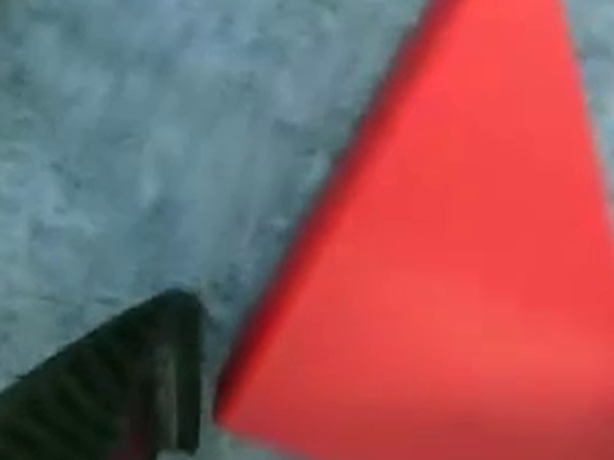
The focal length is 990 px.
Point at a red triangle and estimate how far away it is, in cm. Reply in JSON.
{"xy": [439, 351], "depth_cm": 11.1}
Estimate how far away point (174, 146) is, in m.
0.11
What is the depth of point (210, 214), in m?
0.11
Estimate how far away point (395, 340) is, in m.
0.11
